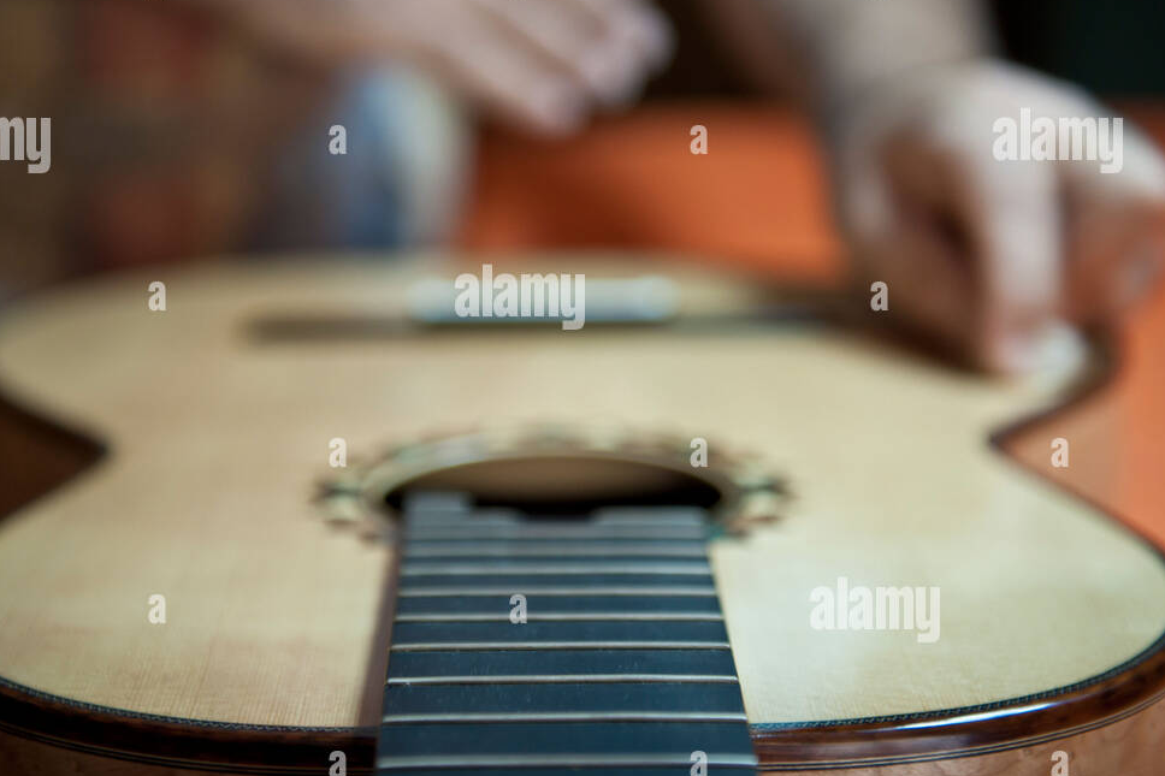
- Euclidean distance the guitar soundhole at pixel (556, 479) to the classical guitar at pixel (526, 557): 9.3 centimeters.
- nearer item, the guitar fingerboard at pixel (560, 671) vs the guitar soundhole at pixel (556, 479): The guitar fingerboard.
